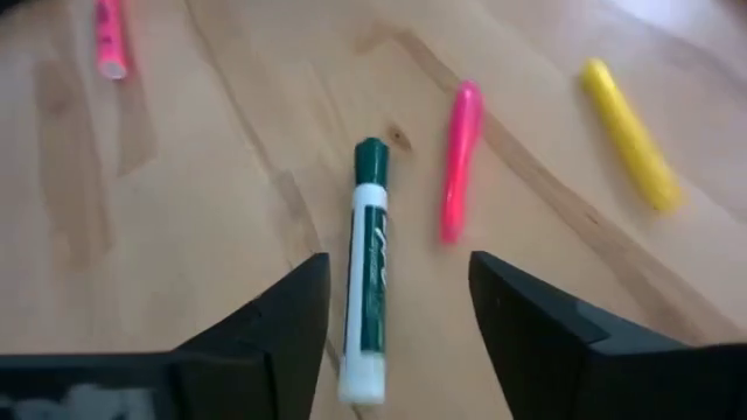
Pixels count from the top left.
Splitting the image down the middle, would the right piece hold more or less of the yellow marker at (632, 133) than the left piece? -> more
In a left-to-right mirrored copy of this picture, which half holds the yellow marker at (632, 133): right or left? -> left
